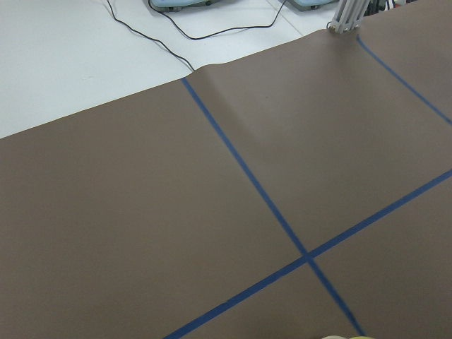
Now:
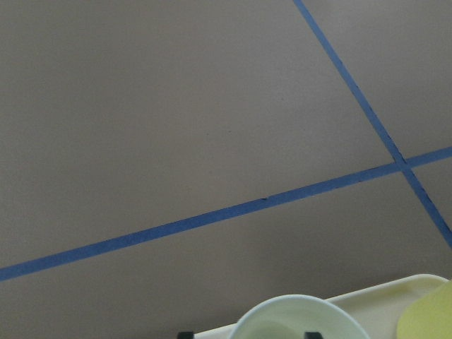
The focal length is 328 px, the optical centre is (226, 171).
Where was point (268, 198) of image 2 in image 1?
[225, 303]
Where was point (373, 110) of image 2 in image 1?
[285, 218]
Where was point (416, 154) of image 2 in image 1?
[315, 247]
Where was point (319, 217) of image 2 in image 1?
[260, 310]
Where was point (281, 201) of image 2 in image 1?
[234, 303]
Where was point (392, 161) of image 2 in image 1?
[300, 256]
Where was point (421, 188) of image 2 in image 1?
[321, 272]
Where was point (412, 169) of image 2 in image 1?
[314, 259]
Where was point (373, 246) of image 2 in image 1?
[296, 322]
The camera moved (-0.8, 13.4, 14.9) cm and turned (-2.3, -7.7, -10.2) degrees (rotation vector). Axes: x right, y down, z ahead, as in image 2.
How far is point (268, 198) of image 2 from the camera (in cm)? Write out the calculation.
In image 1: (225, 303)
Lens distortion: small
With the camera's turn undone = (225, 303) rotated by (2.3, 7.7, 10.2) degrees = (247, 290)
Disparity in y = 290 - 198 = 92 px
Pixels from centre = 290 - 171 = 119 px
Depth = (focal length * move down - pixels from centre * move ahead) / disparity = (328 * 13.4 - 119 * 14.9) / 92 = (4395.2 - 1773.1) / 92 = 2622.1 / 92 = 28.5 cm
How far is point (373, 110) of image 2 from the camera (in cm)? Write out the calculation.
In image 1: (285, 218)
Lens distortion: small
With the camera's turn undone = (285, 218) rotated by (2.3, 7.7, 10.2) degrees = (323, 220)
Disparity in y = 220 - 110 = 110 px
Pixels from centre = 220 - 171 = 49 px
Depth = (focal length * move down - pixels from centre * move ahead) / disparity = (328 * 13.4 - 49 * 14.9) / 110 = (4395.2 - 730.1) / 110 = 3665.1 / 110 = 33.3 cm
